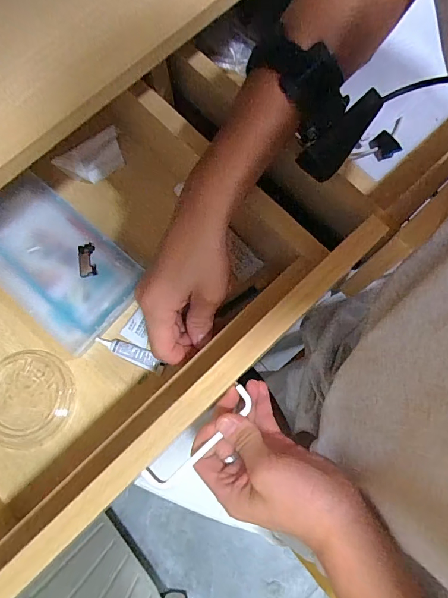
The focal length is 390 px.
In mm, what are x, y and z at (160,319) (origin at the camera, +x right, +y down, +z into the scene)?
(-47, 15, 289)

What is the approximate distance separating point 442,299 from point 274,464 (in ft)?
0.52

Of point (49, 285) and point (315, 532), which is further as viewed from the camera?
point (49, 285)

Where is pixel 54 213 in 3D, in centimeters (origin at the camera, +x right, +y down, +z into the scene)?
(-17.3, -8.7, 39.4)

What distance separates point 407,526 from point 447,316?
0.13m

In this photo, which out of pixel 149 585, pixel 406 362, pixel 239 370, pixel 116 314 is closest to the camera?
pixel 239 370

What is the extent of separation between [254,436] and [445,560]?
13.3cm

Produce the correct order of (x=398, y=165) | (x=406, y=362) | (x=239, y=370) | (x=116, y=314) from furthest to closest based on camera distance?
(x=398, y=165) > (x=116, y=314) > (x=406, y=362) > (x=239, y=370)

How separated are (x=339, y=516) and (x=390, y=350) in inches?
4.78

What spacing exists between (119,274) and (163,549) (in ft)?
2.45

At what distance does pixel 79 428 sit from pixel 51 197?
231mm

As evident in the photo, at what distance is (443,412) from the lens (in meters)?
0.24

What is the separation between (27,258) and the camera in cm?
38.6

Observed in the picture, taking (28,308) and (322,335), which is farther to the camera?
(322,335)

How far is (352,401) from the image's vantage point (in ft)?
1.02

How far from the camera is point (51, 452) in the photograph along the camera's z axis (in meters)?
0.35

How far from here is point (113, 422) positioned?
0.36m

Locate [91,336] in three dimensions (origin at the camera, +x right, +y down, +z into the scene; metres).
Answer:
(-0.124, 0.035, 0.364)

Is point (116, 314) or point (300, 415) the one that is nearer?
point (116, 314)

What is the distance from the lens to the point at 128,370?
0.37m

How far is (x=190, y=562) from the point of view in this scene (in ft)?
2.81

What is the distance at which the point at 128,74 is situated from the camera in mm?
296

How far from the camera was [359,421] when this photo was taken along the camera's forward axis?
30.3cm
